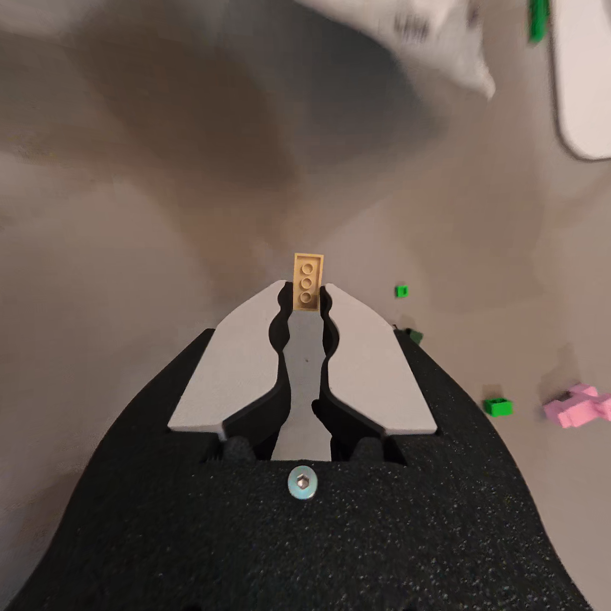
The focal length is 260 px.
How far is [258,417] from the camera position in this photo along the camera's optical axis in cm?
6.7

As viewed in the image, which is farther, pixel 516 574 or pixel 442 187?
pixel 442 187

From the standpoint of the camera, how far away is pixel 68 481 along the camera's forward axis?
0.17m

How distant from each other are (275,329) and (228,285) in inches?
3.77

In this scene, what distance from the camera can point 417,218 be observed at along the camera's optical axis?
18.9 cm

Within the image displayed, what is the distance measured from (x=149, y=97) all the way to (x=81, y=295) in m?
0.14

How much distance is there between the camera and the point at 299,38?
17.4 cm

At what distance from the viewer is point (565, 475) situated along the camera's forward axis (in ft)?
0.69

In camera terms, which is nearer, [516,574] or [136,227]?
[516,574]

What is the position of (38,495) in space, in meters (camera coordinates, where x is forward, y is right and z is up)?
(0.172, -0.179, -0.127)

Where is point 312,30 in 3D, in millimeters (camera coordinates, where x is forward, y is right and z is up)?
(174, 5, 187)

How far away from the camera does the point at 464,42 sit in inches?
4.49

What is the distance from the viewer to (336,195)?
0.18m

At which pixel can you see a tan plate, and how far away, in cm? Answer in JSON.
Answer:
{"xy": [308, 282], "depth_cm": 14.2}

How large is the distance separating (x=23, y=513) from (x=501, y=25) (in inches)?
18.76

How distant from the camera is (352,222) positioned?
0.18 meters

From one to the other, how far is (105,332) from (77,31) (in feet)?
0.63

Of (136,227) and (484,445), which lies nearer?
(484,445)
